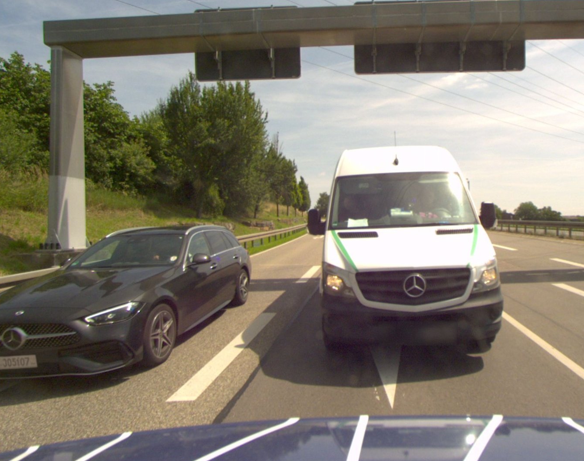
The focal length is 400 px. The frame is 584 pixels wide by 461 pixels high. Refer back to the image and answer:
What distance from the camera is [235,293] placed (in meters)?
7.97

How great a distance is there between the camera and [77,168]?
11.8m

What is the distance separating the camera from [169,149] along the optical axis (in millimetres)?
22232

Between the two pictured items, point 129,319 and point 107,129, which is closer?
point 129,319

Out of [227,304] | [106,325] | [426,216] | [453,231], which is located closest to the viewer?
[106,325]

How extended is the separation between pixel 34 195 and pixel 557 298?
1494cm

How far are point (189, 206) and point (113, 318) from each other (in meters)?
22.1

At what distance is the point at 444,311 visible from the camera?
358 cm

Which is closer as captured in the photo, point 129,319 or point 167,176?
point 129,319

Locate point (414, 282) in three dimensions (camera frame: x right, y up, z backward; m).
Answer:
(1.17, -0.49, -3.57)

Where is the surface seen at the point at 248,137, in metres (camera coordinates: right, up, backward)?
(-2.16, 5.24, -22.83)

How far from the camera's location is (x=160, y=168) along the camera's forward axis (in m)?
23.1

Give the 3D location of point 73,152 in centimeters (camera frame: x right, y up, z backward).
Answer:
(-551, 208, -1156)

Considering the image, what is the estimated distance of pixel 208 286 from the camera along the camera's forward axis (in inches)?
234

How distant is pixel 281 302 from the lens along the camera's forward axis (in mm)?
7982

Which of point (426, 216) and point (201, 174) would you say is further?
point (201, 174)

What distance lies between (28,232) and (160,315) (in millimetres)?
9767

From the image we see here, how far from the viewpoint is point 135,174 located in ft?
66.8

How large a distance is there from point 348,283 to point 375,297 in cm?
29

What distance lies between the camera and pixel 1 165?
47.5 ft

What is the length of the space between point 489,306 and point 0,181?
49.0 ft

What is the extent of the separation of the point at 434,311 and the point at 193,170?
21.0m

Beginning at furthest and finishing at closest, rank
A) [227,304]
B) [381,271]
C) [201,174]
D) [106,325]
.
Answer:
[201,174], [227,304], [106,325], [381,271]
